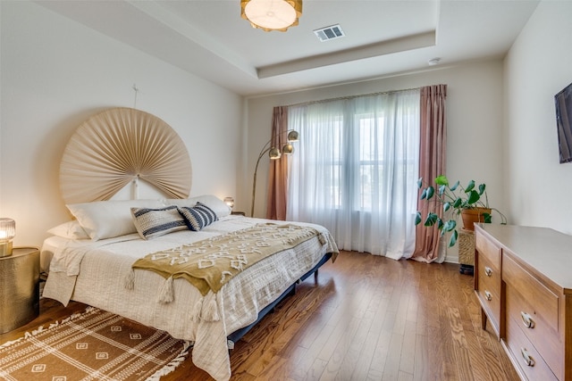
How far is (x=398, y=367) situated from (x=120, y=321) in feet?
6.60

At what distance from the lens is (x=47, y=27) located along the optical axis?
7.89 feet

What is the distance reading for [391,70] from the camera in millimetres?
3713

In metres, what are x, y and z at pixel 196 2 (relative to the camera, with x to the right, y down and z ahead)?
(-0.83, -1.74, 2.49)

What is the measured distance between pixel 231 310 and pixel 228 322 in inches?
2.6

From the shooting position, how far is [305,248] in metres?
2.55

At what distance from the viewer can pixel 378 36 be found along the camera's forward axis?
3.08 metres

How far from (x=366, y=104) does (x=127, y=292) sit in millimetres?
3752

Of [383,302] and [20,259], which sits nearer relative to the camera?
[20,259]

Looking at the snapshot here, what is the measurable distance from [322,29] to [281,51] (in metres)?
0.70

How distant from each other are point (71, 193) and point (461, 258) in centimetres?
422

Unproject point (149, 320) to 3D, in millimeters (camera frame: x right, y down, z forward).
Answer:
(-830, 794, 1642)

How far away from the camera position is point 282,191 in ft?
15.2

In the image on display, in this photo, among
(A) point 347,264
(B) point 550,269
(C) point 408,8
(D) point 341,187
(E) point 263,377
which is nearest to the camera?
(B) point 550,269

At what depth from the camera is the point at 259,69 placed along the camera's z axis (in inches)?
160

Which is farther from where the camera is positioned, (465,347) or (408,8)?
(408,8)

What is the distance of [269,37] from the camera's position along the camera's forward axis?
311 centimetres

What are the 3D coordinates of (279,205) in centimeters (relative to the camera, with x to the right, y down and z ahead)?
(-12, 26, 465)

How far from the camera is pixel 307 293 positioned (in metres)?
2.66

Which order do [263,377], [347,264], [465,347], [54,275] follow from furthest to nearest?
1. [347,264]
2. [54,275]
3. [465,347]
4. [263,377]

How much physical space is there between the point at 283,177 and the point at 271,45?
2036 millimetres

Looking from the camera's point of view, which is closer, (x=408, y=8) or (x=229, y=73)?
(x=408, y=8)

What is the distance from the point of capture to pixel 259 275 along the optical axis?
6.06 feet
